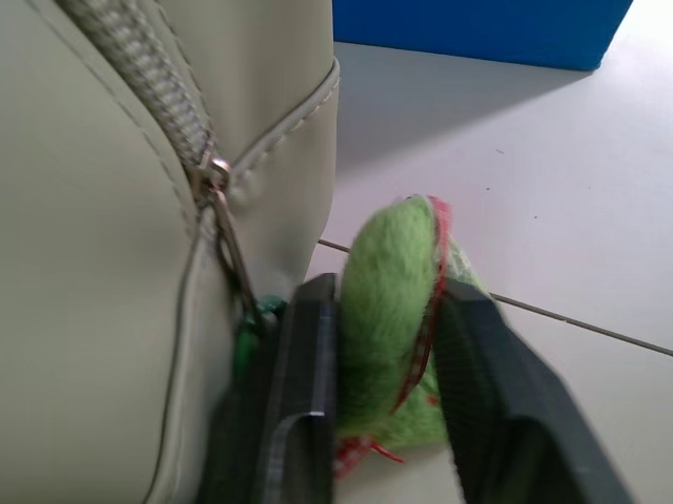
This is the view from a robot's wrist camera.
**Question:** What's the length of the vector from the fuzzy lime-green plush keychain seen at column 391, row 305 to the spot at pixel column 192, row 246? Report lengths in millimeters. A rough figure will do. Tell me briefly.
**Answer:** It's about 35 mm.

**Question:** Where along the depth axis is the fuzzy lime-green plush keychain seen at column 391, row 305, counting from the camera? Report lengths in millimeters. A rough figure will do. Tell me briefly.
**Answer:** Estimated at 72 mm.

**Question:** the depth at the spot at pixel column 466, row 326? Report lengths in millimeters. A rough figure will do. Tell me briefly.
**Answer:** 67 mm or so.

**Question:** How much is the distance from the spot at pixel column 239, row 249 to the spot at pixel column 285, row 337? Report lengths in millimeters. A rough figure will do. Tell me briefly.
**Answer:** My estimate is 22 mm.

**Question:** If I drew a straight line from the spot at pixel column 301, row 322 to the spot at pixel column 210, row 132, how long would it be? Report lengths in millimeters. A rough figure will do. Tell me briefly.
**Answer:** About 37 mm apart.

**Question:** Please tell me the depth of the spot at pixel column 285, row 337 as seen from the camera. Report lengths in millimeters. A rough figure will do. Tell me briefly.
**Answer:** The spot at pixel column 285, row 337 sits about 65 mm away.

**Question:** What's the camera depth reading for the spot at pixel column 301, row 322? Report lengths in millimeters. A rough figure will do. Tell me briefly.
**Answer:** 67 mm from the camera.

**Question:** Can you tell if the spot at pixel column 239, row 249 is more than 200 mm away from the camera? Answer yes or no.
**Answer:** No.

